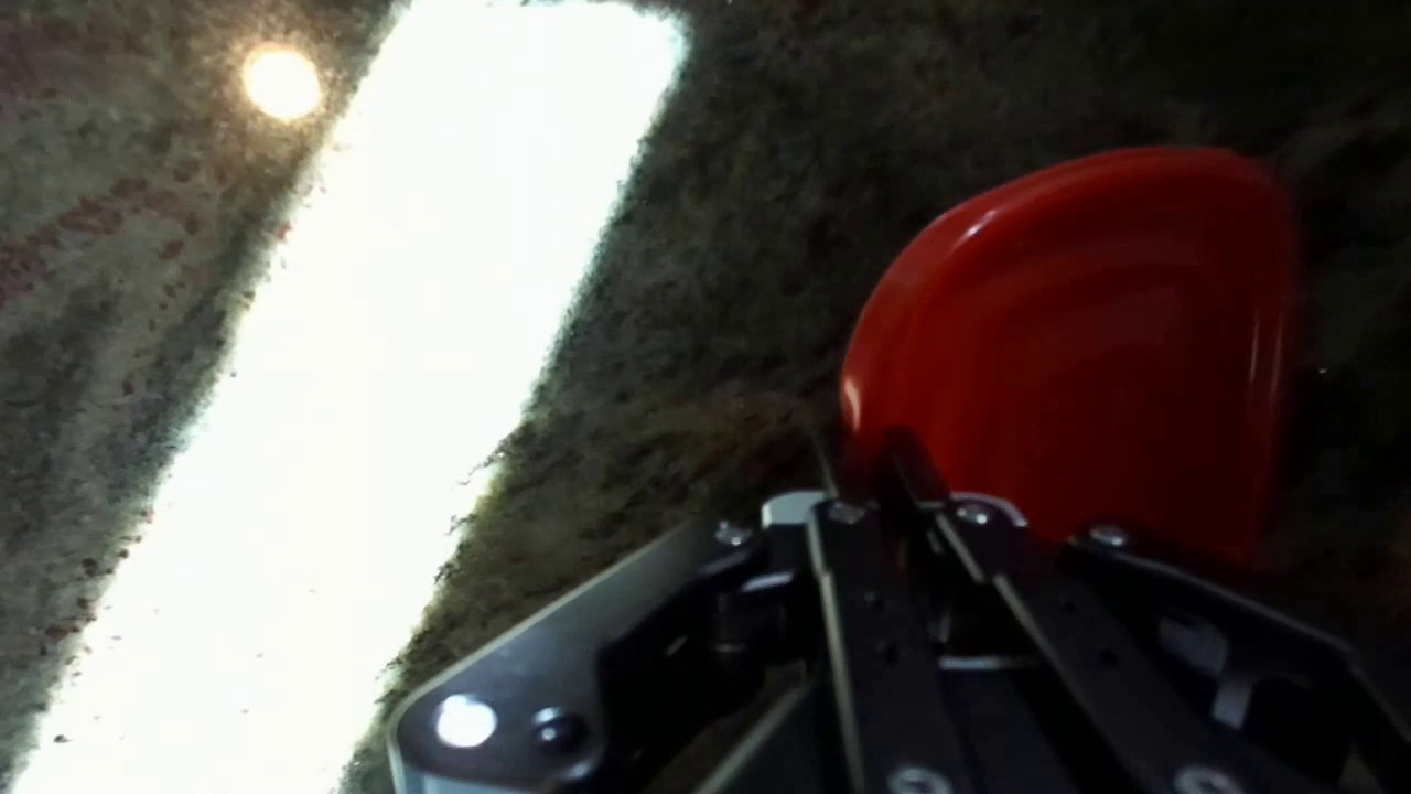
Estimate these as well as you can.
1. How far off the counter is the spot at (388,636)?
It's 0 mm up.
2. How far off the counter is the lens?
It's 225 mm up.
